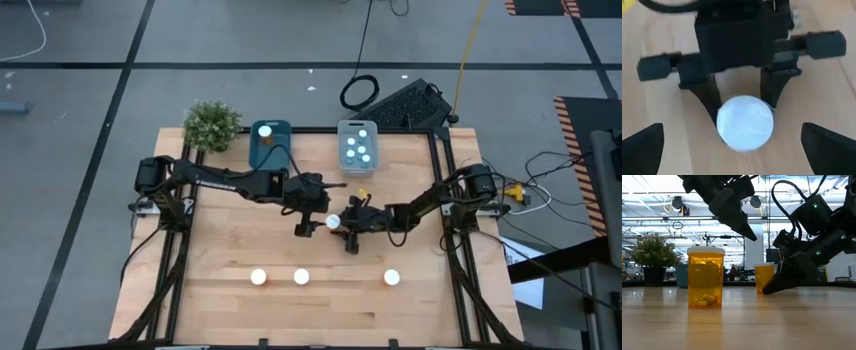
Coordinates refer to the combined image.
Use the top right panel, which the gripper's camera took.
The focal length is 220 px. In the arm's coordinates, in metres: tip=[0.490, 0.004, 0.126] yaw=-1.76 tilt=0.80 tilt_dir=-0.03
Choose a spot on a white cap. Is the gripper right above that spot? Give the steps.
White cap: pixel (745, 122)
Going straight down, the gripper lands at: (745, 165)
Offset right in the picture ~ 0.004 m
Offset up in the picture ~ 0.025 m
Picture right, in the arm's axes = (cos(yaw), sin(yaw)) = (cos(-1.76), sin(-1.76)) = (-0.188, -0.982)
Picture up, in the arm's axes = (-sin(yaw), cos(yaw)) = (0.982, -0.188)
Move = offset right * picture right + offset up * picture up = 0.004 * (-0.188, -0.982) + 0.025 * (0.982, -0.188) = (0.024, -0.009) m
New position = tip + move = (0.490, 0.004) + (0.024, -0.009) = (0.514, -0.005) m
Distance to move = sqrt(0.024**2 + (-0.009)**2) = 0.026 m
Lined up (within 0.02 m)? 0.026 >= 0.02, so no
